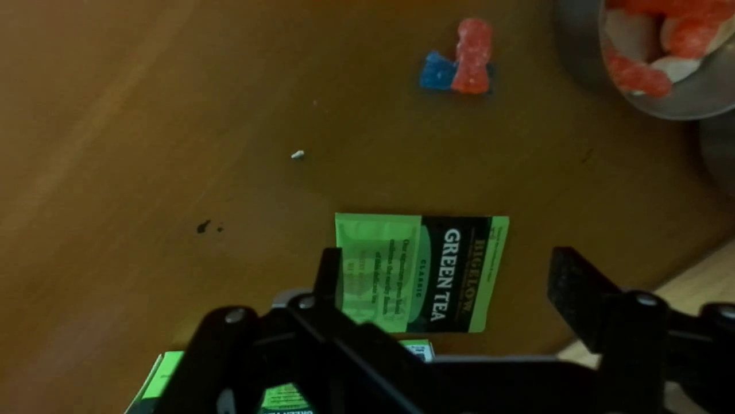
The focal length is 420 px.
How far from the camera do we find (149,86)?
0.519ft

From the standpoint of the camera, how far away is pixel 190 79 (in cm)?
15.8

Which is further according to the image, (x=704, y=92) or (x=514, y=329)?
(x=514, y=329)

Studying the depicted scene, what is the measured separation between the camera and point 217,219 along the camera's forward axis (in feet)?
0.601

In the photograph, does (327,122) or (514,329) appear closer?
(327,122)

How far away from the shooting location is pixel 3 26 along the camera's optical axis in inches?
5.83

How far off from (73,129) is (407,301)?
0.159 m

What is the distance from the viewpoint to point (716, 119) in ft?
0.518

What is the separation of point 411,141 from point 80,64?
126mm

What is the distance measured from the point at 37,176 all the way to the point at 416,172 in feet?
0.509

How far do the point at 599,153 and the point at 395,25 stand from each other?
0.100 metres

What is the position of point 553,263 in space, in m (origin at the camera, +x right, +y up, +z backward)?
(0.070, -0.021, -0.161)

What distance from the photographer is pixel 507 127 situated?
0.170m

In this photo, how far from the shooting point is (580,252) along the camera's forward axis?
19.7 cm

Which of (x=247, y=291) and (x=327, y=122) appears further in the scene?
(x=247, y=291)

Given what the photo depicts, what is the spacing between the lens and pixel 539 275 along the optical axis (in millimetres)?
202

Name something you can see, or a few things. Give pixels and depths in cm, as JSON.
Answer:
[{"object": "blue candy", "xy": [438, 71], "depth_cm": 15.3}, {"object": "red candy", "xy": [474, 54], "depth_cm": 14.5}]

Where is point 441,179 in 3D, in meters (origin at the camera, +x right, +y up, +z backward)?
(0.030, 0.013, -0.179)
